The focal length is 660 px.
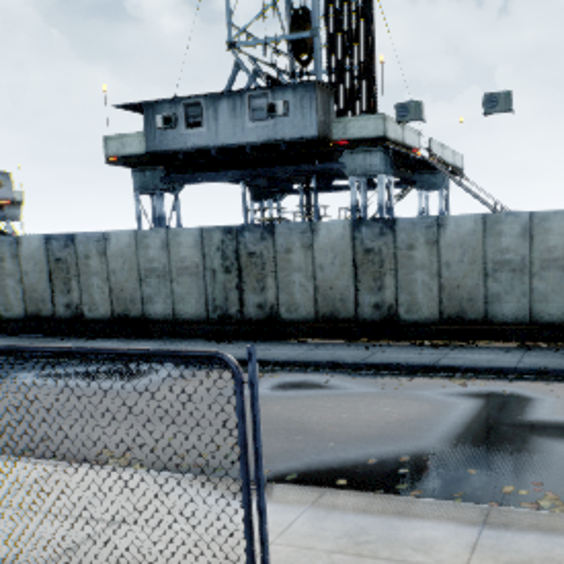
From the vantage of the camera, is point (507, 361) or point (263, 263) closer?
point (507, 361)

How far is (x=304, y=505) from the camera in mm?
7150

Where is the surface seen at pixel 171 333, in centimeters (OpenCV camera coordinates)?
(-337, 172, 2139)

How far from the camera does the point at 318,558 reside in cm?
588

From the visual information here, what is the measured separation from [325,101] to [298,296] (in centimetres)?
765

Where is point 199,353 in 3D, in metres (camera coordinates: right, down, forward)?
(-0.55, 0.53, 4.74)

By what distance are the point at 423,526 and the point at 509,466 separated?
2573 millimetres

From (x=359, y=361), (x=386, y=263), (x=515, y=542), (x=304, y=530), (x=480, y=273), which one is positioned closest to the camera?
(x=515, y=542)

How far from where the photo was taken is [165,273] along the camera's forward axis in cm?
2138

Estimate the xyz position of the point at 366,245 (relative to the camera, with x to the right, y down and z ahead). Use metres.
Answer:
(2.43, -0.97, 18.26)

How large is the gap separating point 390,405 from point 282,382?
10.8ft

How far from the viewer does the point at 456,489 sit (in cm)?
773

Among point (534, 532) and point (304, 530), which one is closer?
point (534, 532)

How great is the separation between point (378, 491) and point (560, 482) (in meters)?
2.29

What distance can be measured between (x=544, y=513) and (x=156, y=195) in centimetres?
2302

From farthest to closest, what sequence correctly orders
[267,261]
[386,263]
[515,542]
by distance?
1. [267,261]
2. [386,263]
3. [515,542]

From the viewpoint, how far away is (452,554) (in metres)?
5.70

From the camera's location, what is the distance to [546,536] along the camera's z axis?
588 cm

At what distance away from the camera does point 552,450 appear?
8843 millimetres

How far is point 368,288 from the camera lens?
18.3 meters

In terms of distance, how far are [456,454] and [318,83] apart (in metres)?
16.4

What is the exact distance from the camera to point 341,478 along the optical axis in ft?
27.6
